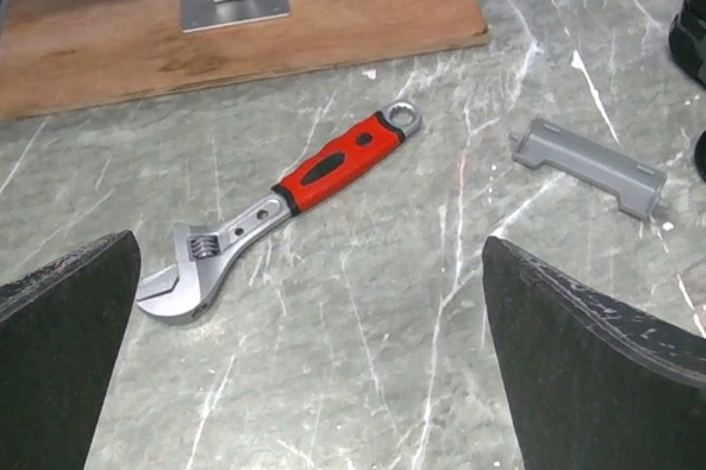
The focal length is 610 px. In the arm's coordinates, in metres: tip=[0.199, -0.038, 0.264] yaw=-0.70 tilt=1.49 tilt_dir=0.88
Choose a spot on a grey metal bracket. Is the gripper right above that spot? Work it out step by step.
Grey metal bracket: pixel (550, 144)
Spot straight below the gripper: (340, 448)
Offset right in the image ≈ 0.162 m
Offset up in the image ≈ 0.215 m
Image right, in the arm's axes = (cos(yaw), sin(yaw)) = (cos(-0.70), sin(-0.70)) = (0.765, -0.644)
Image up, in the arm's axes = (-sin(yaw), cos(yaw)) = (0.644, 0.765)
Move = offset right * image right + offset up * image up = 0.162 * (0.765, -0.644) + 0.215 * (0.644, 0.765) = (0.262, 0.060) m
Goal = tip + move = (0.199, -0.038) + (0.262, 0.060) = (0.461, 0.022) m
Distance to move = sqrt(0.262^2 + 0.060^2) = 0.269 m
Lined up (within 0.02 m)? 0.269 >= 0.02, so no
